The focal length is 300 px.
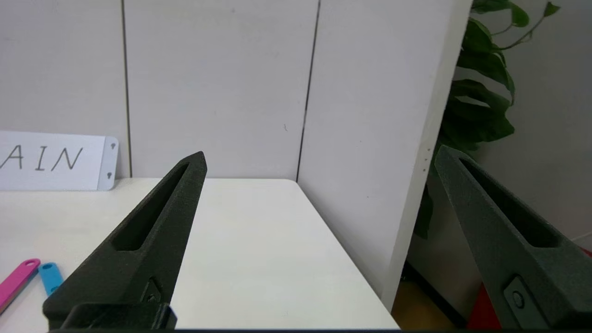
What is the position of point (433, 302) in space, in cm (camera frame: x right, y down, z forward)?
(64.9, 63.4, 144.1)

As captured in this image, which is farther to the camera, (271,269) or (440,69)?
(271,269)

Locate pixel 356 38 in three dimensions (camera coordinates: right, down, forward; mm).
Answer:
(106, -239, 545)

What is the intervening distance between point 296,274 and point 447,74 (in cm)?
33.8

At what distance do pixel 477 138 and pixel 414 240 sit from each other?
893 millimetres

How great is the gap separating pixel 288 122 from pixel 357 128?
24.9 centimetres

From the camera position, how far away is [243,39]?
0.66 m

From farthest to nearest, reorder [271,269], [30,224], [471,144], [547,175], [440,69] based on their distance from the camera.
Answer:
[547,175]
[471,144]
[30,224]
[271,269]
[440,69]

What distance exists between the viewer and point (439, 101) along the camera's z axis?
390 mm

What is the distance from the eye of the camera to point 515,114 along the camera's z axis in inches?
42.00

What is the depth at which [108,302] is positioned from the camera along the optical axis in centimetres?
6.3

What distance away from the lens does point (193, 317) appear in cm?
34.4

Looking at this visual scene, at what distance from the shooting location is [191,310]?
0.35m

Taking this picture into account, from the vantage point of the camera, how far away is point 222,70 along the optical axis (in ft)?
2.19

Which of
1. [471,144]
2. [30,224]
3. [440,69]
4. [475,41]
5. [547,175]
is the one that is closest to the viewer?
[440,69]

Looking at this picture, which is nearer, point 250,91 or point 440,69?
point 440,69

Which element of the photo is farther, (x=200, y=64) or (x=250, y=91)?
(x=250, y=91)

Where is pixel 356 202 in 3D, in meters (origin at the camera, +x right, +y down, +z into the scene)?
(0.105, 0.058, 0.547)

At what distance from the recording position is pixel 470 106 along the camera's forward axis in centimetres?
77.5

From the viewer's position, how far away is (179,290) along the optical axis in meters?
0.38

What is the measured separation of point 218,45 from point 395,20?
0.38 m

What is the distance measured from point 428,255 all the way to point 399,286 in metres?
0.22

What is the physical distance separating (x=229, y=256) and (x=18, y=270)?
0.834 ft
